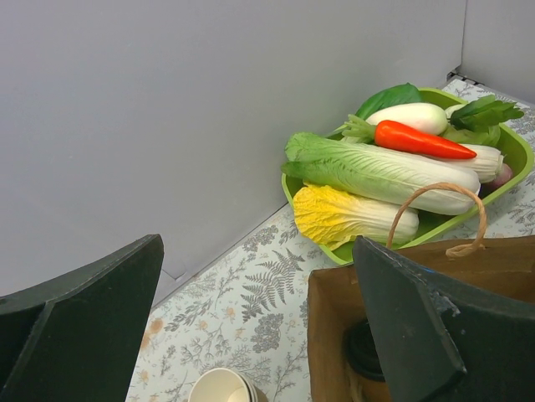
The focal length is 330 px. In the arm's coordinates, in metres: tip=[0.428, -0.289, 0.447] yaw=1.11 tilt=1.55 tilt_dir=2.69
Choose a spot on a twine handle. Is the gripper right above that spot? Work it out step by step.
Twine handle: at (461, 250)
Where the gripper would land: (350, 380)
Gap right in the image ≈ 0.120 m
Gap up in the image ≈ 0.054 m
Image right, in the arm's axes = (cos(yaw), sin(yaw)) = (cos(1.11), sin(1.11)) = (0.445, 0.896)
Image up, in the arm's axes = (-sin(yaw), cos(yaw)) = (-0.896, 0.445)
Move = gap right × image right + gap up × image up = 0.120 × (0.445, 0.896) + 0.054 × (-0.896, 0.445) = (0.005, 0.132) m
New position = tip + move = (0.428, -0.289) + (0.005, 0.132) = (0.433, -0.157) m
Distance to move = √(0.005² + 0.132²) = 0.132 m
Lined up (within 0.02 m)? 0.132 ≥ 0.02, so no
